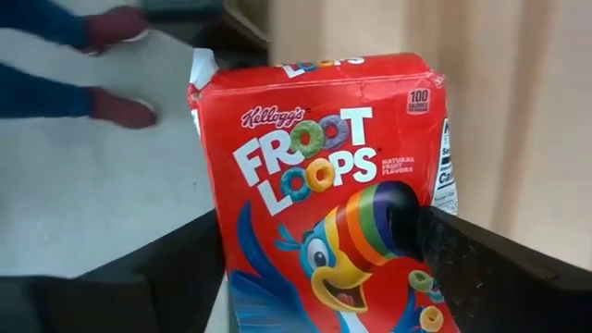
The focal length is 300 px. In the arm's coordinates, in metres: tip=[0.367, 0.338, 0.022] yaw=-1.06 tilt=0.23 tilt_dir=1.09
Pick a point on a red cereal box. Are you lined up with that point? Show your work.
Red cereal box: at (338, 184)
Going straight down, the gripper lands at: (329, 220)
Gap right in the picture ≈ 0.003 m
Gap up in the picture ≈ 0.018 m
Picture right, in the arm's axes = (cos(yaw), sin(yaw)) = (cos(-1.06), sin(-1.06)) = (0.489, -0.872)
Picture up, in the arm's axes = (-sin(yaw), cos(yaw)) = (0.872, 0.489)
Move = gap right × picture right + gap up × picture up = 0.003 × (0.489, -0.872) + 0.018 × (0.872, 0.489) = (0.017, 0.006) m
New position = tip + move = (0.367, 0.338) + (0.017, 0.006) = (0.384, 0.344) m
Distance to move = √(0.017² + 0.006²) = 0.018 m
Lined up (within 0.02 m)? 0.018 < 0.02, so yes
